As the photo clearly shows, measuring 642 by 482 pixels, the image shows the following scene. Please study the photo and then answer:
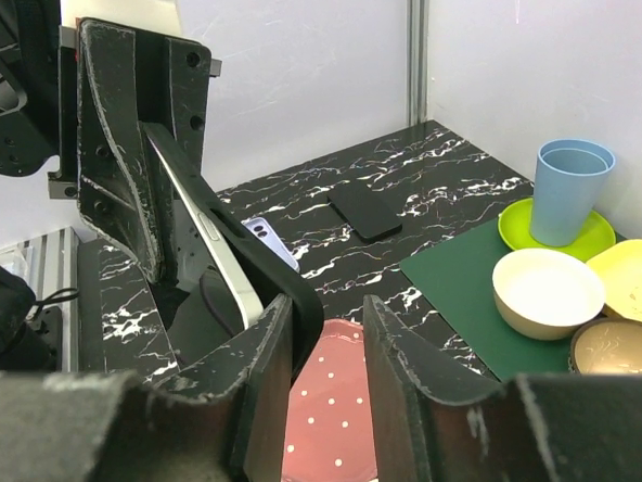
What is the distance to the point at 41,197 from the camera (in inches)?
28.61

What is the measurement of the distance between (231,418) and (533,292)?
501mm

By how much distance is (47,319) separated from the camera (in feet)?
1.937

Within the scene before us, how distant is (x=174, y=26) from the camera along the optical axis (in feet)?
0.737

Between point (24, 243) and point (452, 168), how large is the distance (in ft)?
2.528

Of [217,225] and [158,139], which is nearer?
[217,225]

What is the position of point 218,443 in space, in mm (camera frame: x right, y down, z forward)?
(-13, 26, 55)

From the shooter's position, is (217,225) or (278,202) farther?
(278,202)

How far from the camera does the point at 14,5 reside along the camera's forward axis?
238 mm

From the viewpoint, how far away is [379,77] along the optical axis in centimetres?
85.3

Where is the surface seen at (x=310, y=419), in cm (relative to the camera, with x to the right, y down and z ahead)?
(-1.1, 18.6, 43.8)

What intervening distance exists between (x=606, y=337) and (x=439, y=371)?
0.439 meters

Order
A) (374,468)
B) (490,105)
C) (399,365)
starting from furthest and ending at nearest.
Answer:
(490,105), (374,468), (399,365)

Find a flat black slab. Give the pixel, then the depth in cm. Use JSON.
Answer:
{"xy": [363, 211], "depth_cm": 69.5}

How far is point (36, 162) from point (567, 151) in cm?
58.4

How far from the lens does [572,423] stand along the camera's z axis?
0.101ft

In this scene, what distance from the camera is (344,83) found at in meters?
0.829

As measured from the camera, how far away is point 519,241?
0.596 meters
